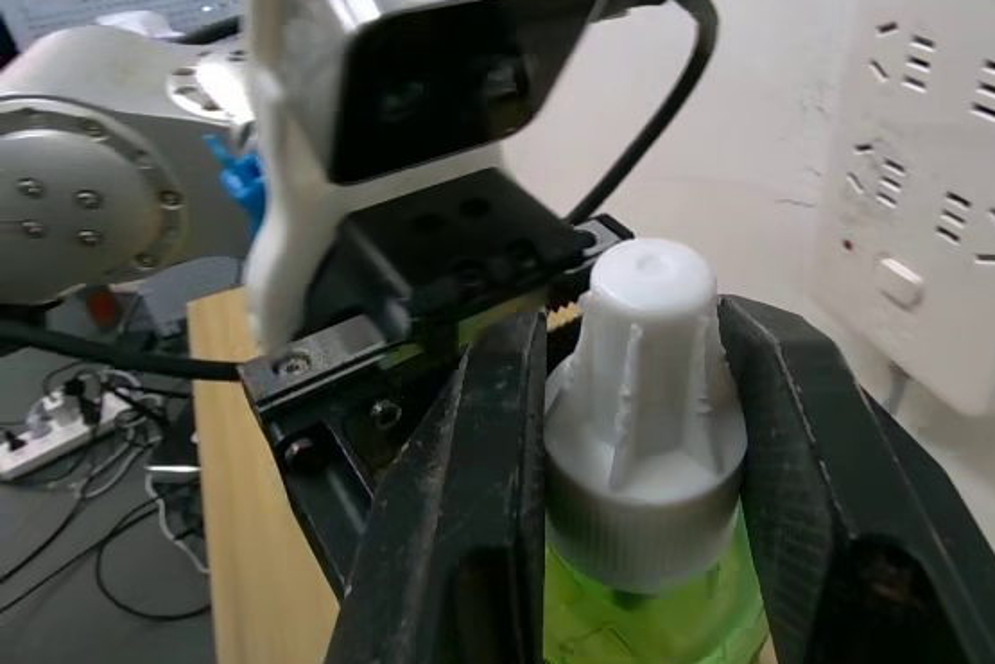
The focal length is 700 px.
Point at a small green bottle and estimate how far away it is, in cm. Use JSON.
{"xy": [651, 578], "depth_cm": 8.5}
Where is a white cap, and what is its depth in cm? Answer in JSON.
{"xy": [642, 408], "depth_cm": 7.9}
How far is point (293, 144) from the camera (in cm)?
11.9
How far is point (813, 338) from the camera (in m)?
0.08
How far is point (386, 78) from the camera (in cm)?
9.5
